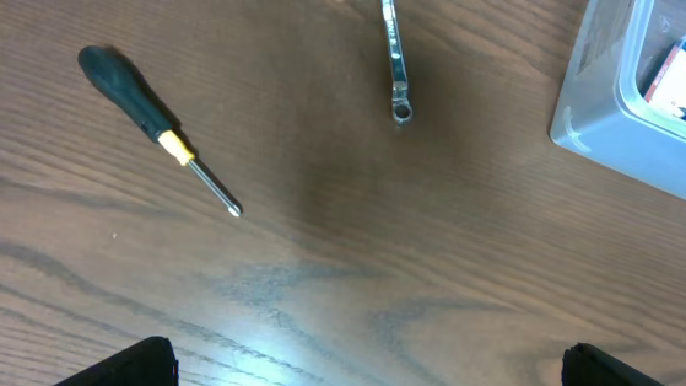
| axial distance tip to the shiny metal wrench | 0.233 m |
| the screwdriver from gripper fingertips | 0.275 m |
| the shiny metal wrench lateral offset from jaws | right by 0.024 m |
